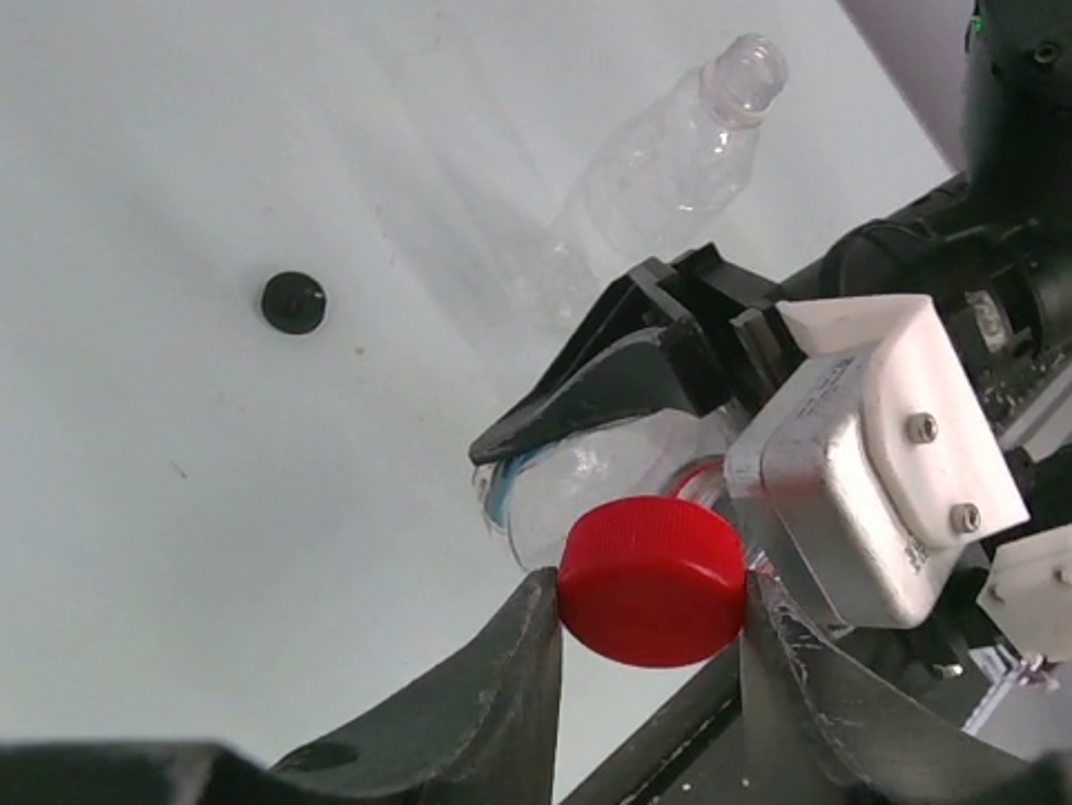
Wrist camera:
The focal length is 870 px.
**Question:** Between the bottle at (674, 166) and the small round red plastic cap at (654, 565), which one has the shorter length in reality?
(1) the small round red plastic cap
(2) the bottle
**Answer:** 1

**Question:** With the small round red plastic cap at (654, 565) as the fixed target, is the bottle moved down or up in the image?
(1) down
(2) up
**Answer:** 1

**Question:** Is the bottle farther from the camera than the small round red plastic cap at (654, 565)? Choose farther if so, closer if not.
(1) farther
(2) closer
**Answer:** 1

